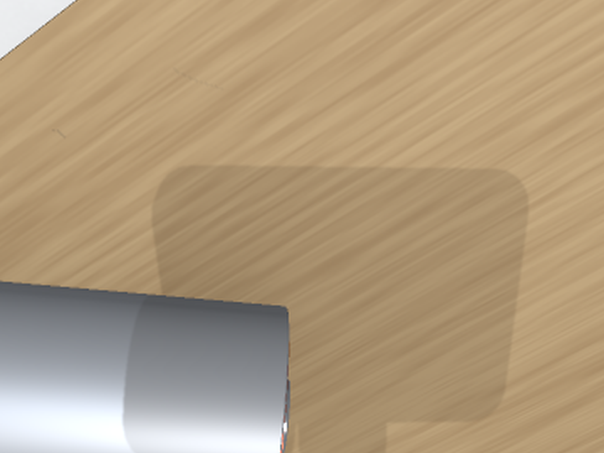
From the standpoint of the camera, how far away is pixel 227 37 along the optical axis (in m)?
0.111

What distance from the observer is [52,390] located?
4.32 inches

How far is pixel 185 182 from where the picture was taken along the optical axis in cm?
12.4

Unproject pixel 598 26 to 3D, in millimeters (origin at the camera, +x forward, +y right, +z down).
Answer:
(110, 39, -27)

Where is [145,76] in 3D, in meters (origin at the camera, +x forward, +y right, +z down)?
(0.114, -0.021, -0.020)

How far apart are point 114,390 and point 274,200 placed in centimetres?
3.5

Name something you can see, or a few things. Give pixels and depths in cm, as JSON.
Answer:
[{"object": "battery", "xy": [52, 403], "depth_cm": 10.9}]

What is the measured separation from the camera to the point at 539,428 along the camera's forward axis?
154 mm

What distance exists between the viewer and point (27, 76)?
0.114 meters

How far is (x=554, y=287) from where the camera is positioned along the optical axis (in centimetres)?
13.5

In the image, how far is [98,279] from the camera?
0.133m

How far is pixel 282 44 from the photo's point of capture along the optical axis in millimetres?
112
